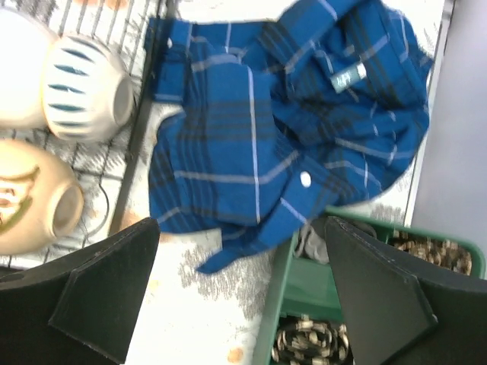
Prompt: which one closer to camera, the green compartment tray at (301, 285) or the striped bowl at (87, 81)?
Response: the striped bowl

Prompt: open gripper how much for the striped bowl at (87, 81)?
Response: approximately 8.9 centimeters

